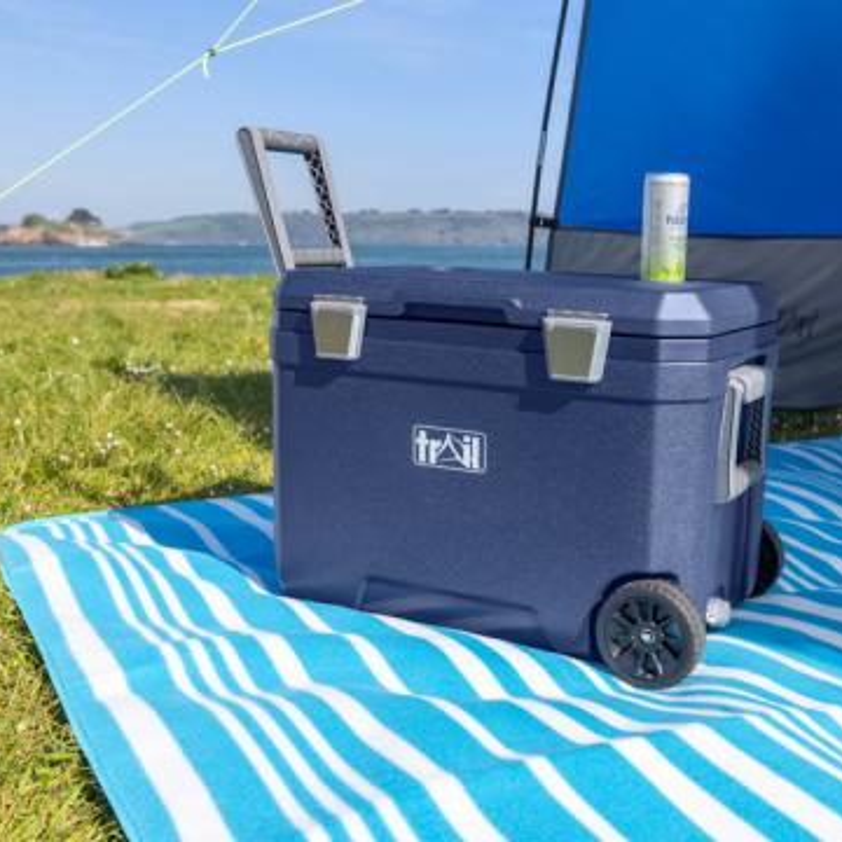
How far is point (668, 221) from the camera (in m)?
1.412
